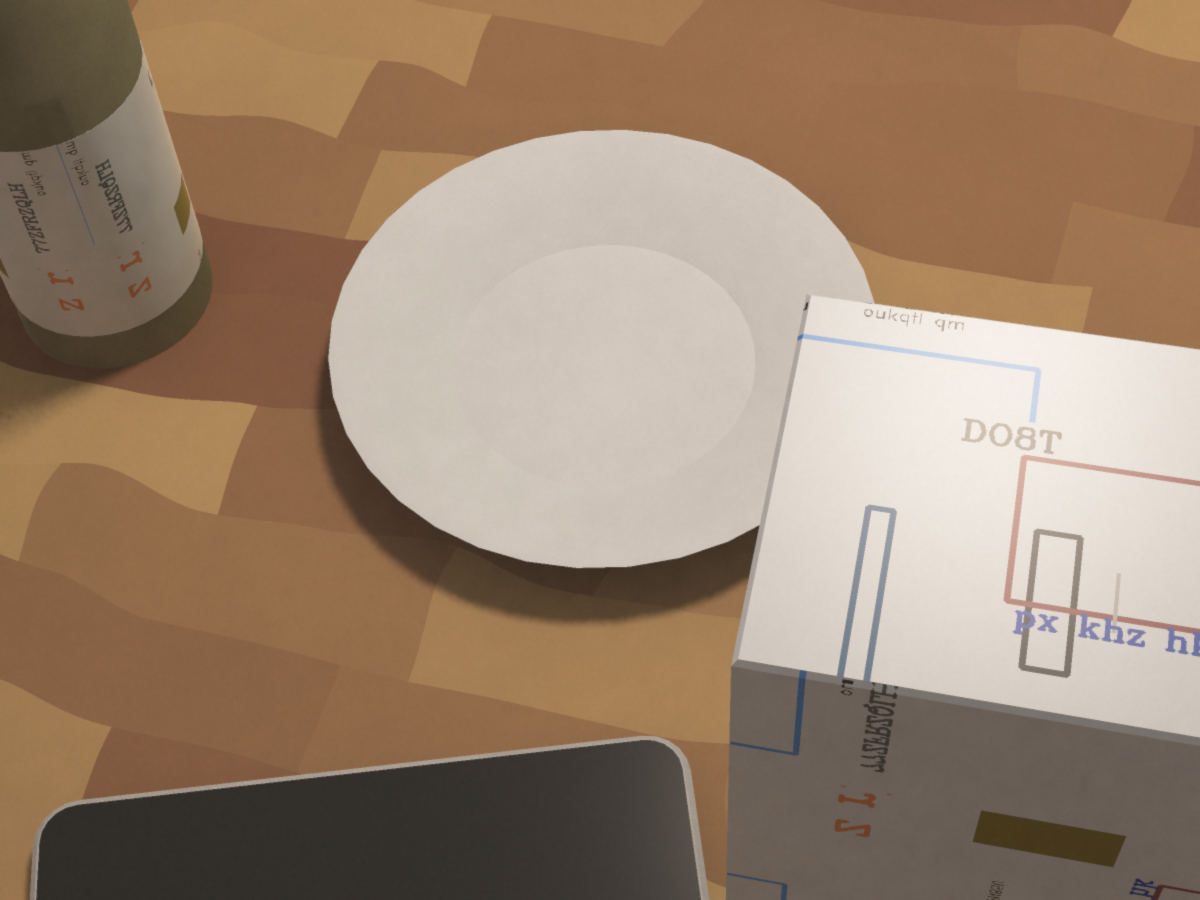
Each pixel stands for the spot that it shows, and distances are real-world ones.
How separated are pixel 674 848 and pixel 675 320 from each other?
16.0 centimetres

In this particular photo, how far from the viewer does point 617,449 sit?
21.42 inches

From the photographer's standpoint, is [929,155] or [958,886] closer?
[958,886]

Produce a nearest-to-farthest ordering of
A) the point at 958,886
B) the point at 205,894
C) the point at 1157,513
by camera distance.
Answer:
the point at 1157,513 → the point at 958,886 → the point at 205,894

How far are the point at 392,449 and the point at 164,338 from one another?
8.3cm

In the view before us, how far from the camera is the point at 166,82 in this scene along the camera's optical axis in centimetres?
63.5

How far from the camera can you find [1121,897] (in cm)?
30.3

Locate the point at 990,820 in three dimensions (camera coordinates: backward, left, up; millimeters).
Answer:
(-291, -56, -53)

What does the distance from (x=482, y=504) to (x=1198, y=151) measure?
0.798ft

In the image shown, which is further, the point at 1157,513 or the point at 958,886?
the point at 958,886

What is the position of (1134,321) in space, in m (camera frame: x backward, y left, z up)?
(-0.566, -0.149, 0.036)

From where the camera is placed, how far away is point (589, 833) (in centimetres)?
47.8

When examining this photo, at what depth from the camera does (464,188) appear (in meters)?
0.584

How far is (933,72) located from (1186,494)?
1.194 ft

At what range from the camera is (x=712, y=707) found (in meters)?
0.504

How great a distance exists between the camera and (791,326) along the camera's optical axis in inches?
21.96

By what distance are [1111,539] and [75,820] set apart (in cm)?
29.5

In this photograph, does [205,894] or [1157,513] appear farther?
[205,894]

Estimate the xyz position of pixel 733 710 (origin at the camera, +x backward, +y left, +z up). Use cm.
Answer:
(-28.0, -1.8, -3.6)

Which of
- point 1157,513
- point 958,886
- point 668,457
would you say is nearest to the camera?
point 1157,513

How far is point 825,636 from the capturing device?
27.1 cm

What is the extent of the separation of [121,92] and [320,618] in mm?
142

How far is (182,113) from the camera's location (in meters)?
0.627
